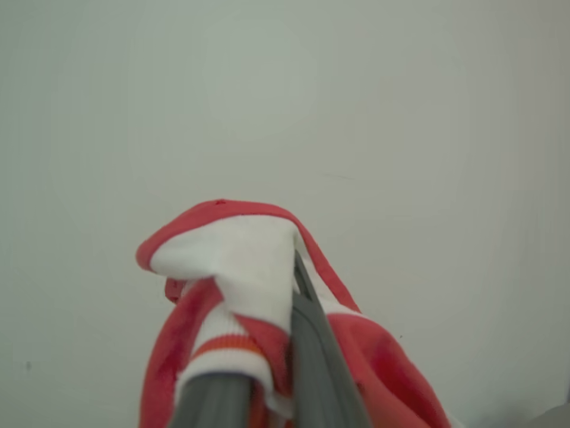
Estimate depth: the spot at (86, 208).
Answer:
roughly 0.346 m
What's the depth to the spot at (84, 131)?
Answer:
roughly 0.343 m
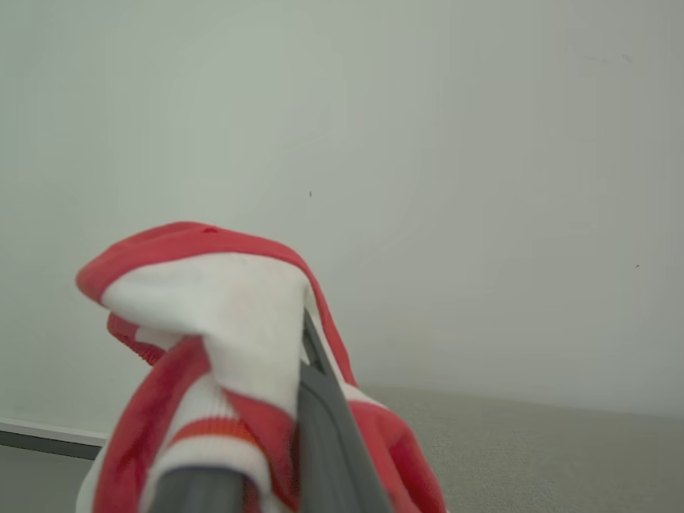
Estimate depth: the spot at (475, 21).
Answer:
roughly 0.572 m
What's the depth to the spot at (342, 244)?
Answer:
roughly 0.625 m
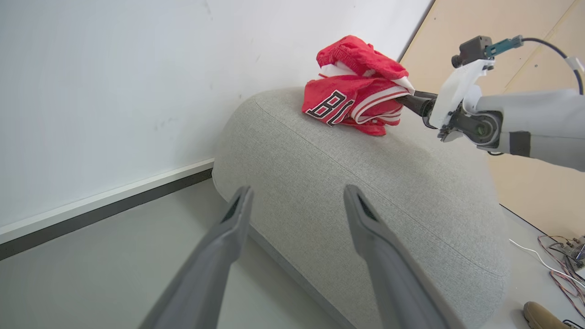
Estimate depth: the clothing at pixel (353, 93).
Answer:
roughly 0.344 m
What's the depth to the seat at pixel (375, 191)?
Answer:
roughly 0.324 m
